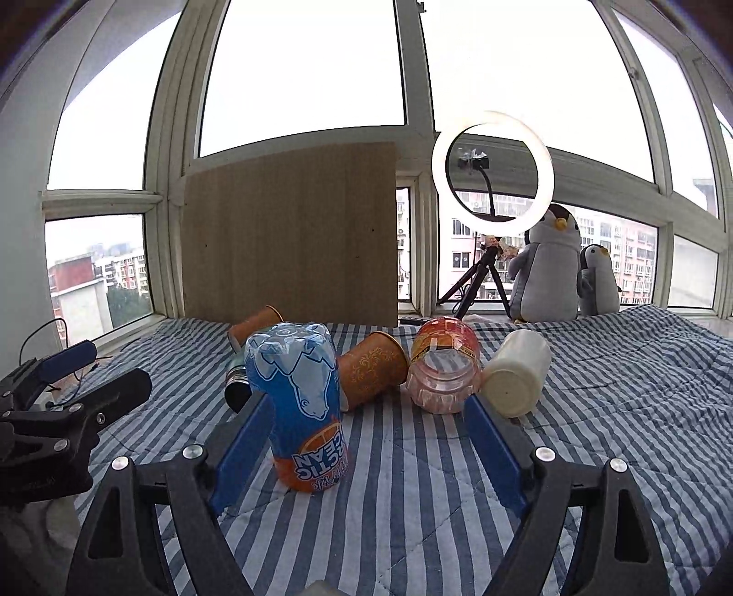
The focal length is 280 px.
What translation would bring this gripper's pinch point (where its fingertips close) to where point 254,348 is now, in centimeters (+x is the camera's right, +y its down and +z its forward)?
(-7.2, -1.7, 3.9)

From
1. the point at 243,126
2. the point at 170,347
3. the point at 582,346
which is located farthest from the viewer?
the point at 243,126

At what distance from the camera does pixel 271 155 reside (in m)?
0.559

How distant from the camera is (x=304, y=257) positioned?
592 mm

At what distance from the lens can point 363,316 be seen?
599 millimetres

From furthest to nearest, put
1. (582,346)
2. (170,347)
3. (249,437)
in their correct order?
(170,347) > (582,346) > (249,437)

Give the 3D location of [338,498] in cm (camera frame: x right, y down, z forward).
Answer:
(-2.2, 13.8, 18.4)

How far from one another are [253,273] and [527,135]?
0.634 metres

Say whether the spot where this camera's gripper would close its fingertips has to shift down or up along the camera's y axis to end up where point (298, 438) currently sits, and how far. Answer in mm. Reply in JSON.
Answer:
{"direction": "down", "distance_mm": 44}

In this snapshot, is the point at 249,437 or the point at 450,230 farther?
the point at 450,230

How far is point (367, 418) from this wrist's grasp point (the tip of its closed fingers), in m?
0.175

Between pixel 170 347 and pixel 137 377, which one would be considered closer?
pixel 137 377

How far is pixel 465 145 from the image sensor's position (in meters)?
0.512

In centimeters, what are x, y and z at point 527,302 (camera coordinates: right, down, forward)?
(36.5, -3.5, 57.1)

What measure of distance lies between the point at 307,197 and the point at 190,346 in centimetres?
39.6

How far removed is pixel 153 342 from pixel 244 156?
19.97 inches

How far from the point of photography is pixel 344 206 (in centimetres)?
56.5

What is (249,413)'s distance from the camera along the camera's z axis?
9.3cm

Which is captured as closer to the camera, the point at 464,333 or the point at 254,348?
the point at 254,348

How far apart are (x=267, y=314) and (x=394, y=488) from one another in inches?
13.77

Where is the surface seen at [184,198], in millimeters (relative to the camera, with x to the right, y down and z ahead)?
(-496, -322, 597)

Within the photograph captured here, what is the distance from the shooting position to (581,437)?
0.211 m

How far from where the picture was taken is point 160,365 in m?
0.390

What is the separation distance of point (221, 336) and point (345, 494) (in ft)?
1.464

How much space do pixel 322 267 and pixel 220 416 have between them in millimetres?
388

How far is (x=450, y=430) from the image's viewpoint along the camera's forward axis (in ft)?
0.861

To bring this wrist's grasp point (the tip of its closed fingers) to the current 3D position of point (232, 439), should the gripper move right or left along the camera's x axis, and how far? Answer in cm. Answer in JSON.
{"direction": "left", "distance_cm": 4.4}
